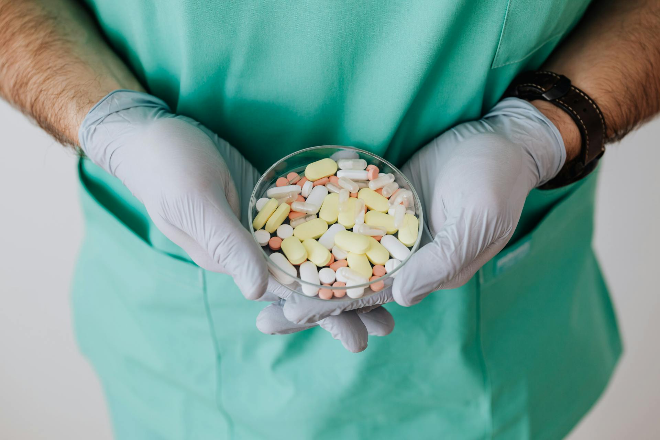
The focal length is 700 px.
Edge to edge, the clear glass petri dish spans 9.0 centimeters.
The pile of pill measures 8.6 centimeters across.
